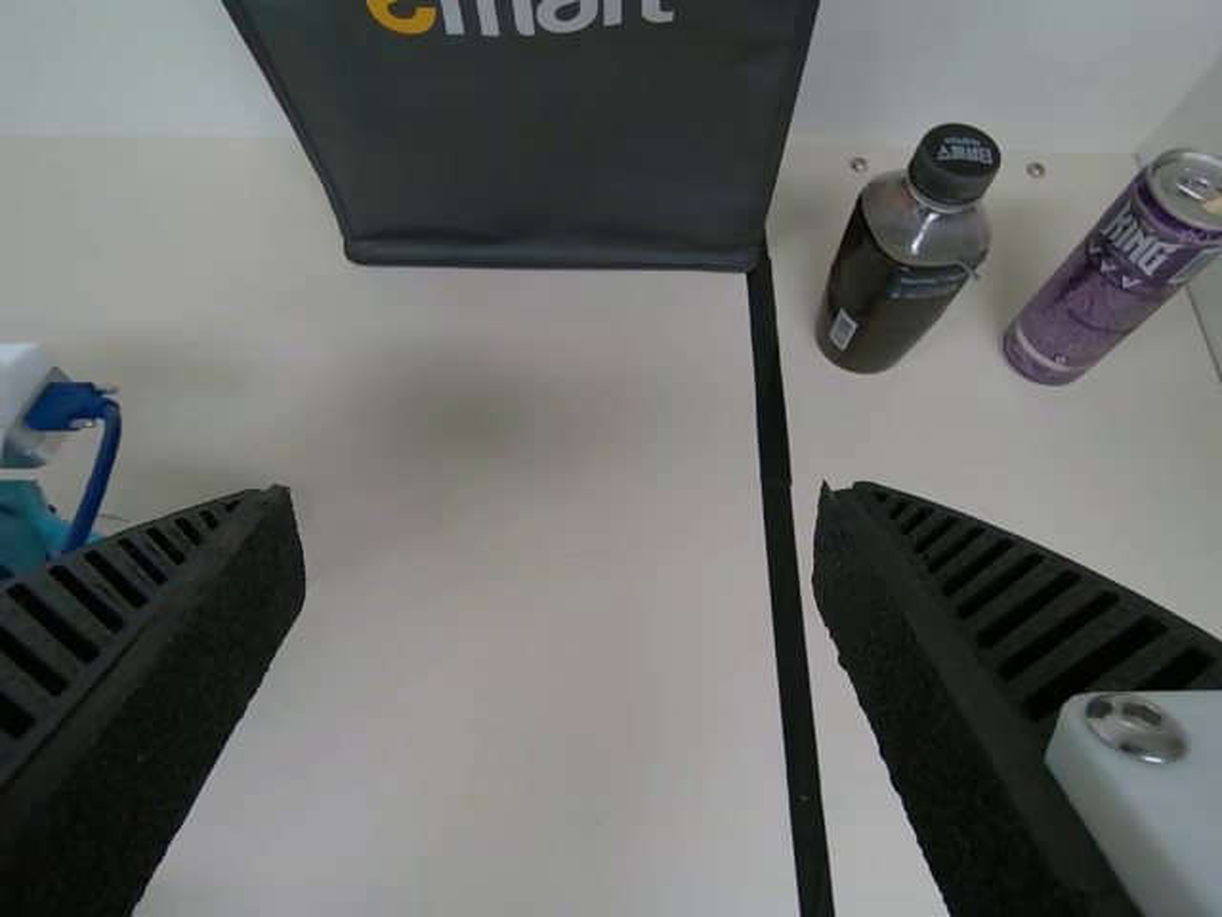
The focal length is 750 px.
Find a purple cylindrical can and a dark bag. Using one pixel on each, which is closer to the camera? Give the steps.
Purple cylindrical can: at (1156, 237), depth ≈ 38.0 cm
Dark bag: at (478, 132), depth ≈ 44.6 cm
Compare the depths: 38.0 < 44.6
Answer: purple cylindrical can
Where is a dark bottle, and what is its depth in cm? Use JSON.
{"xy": [919, 234], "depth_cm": 39.3}
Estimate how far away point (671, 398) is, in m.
0.501
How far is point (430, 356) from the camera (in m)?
0.513
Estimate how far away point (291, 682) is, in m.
0.422
